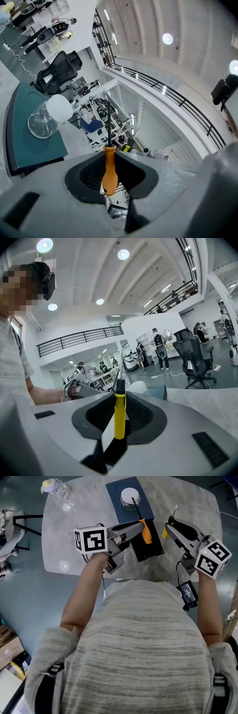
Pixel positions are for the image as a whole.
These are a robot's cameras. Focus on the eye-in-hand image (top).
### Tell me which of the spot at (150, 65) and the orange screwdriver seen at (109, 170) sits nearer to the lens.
The orange screwdriver seen at (109, 170)

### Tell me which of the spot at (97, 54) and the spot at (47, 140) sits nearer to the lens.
The spot at (47, 140)

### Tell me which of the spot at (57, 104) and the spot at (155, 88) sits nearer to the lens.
The spot at (57, 104)

